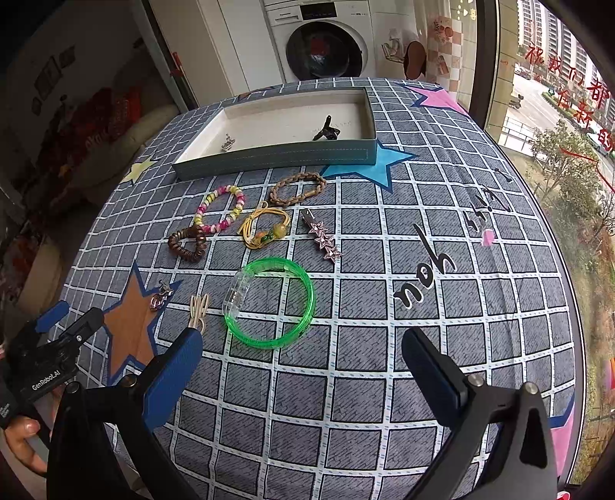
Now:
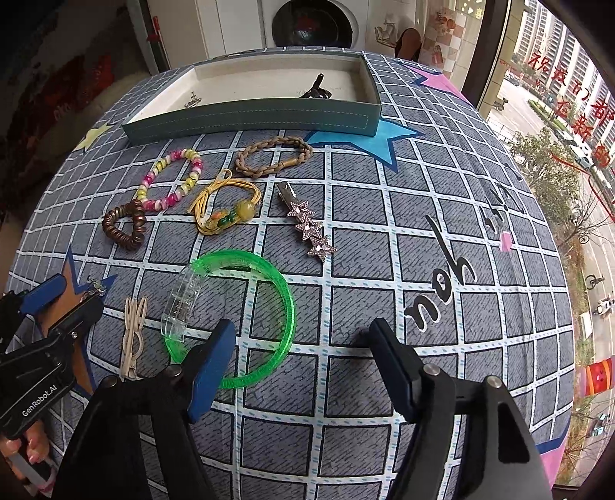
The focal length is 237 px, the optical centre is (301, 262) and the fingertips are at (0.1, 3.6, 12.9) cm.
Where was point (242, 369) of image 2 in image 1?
[279, 336]
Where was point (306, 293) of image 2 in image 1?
[322, 284]
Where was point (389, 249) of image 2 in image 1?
[383, 251]
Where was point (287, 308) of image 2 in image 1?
[309, 295]
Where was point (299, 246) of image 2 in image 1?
[317, 253]
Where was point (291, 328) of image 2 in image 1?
[311, 305]
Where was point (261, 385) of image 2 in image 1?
[291, 348]
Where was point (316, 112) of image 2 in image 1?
[327, 151]
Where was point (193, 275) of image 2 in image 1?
[244, 276]
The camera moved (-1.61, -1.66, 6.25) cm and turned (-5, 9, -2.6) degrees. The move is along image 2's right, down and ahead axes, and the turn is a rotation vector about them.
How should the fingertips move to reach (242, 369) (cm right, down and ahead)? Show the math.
Match in image 1: (279, 336)
Lens distortion: too large to triangulate
Estimated depth ≈ 11.7 cm
Right of the camera ≈ -3.2 cm
Down from the camera ≈ 5.8 cm
Offset = (right, down, depth) - fingertips = (-3.2, 5.8, 11.7) - (0.1, 3.6, 12.9) = (-3.3, 2.2, -1.2) cm
Between the fingers? maybe
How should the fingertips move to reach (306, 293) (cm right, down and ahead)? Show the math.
Match in image 1: (322, 284)
Lens distortion: small
Corrected for the turn = (322, 284) rotated by (5, -9, 2.6) degrees = (284, 263)
Parallax in y = 263 - 293 = -30 px
Pixels from centre = 263 - 262 = 1 px
Depth = (focal length × move down - pixels from centre × move ahead) / parallax = (237 × (-1.66) - 1 × 6.25) / (-30) = (-393.42 - 6.25) / (-30) = -399.67 / (-30) = 13.3 cm
Right of the camera = (x - centre x) × depth / focal length = (306 - 301) × 13.3 / 237 = 0.3 cm
Down from the camera = (y - centre y) × depth / focal length = (293 - 262) × 13.3 / 237 = 1.7 cm
Offset = (right, down, depth) - fingertips = (0.3, 1.7, 13.3) - (0.1, 3.6, 12.9) = (0.2, -1.9, 0.4) cm
Between the fingers? maybe
